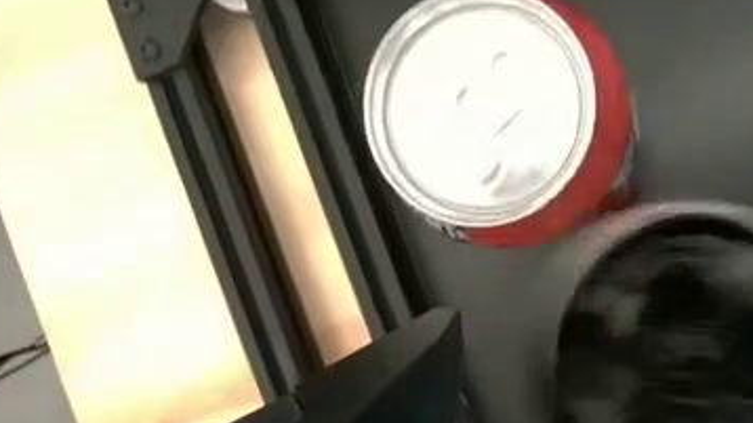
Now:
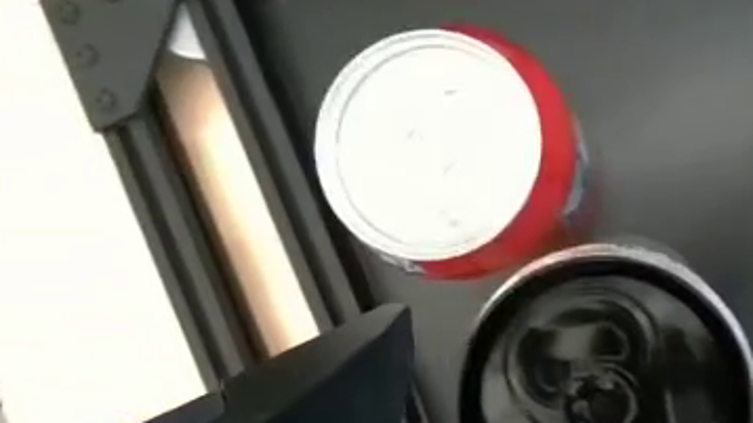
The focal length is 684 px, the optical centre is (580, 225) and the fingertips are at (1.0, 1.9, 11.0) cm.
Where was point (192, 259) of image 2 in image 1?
[232, 215]
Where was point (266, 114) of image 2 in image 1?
[309, 71]
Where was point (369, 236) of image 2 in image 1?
[415, 199]
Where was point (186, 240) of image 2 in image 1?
[226, 195]
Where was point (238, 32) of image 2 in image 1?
out of view
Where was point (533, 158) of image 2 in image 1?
[586, 126]
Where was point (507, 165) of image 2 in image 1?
[559, 132]
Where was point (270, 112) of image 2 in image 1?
[313, 70]
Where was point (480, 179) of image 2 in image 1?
[530, 145]
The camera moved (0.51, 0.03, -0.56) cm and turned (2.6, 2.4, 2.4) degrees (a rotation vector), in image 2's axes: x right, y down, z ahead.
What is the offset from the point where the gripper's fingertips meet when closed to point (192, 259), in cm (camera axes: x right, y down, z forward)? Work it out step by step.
Match in image 1: (232, 215)
Lens distortion: small
Corrected for the turn = (232, 215) rotated by (-2.6, -2.4, -2.4) degrees = (195, 262)
Disparity in x = 195 - 192 = 3 px, too small to triangulate
Estimated depth: about 28.1 cm
Right of the camera: about -16.1 cm
Down from the camera: about 1.4 cm
Offset = (right, down, depth) - fingertips = (-16.1, 1.4, 28.1) - (1.0, 1.9, 11.0) = (-17.1, -0.5, 17.1) cm
Is that point where the fingertips would close? no
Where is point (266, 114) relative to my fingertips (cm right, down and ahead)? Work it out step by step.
Match in image 1: (309, 71)
Lens distortion: small
Corrected for the turn = (309, 71) rotated by (-2.6, -2.4, -2.4) degrees = (272, 113)
Disparity in x = 272 - 266 = 6 px, too small to triangulate
Estimated depth: about 27.8 cm
Right of the camera = (x - centre x) * depth / focal length = (266 - 580) * 27.8 / 684 = -12.8 cm
Down from the camera = (y - centre y) * depth / focal length = (114 - 225) * 27.8 / 684 = -4.5 cm
Offset = (right, down, depth) - fingertips = (-12.8, -4.5, 27.8) - (1.0, 1.9, 11.0) = (-13.8, -6.4, 16.8) cm
Is that point where the fingertips would close? no
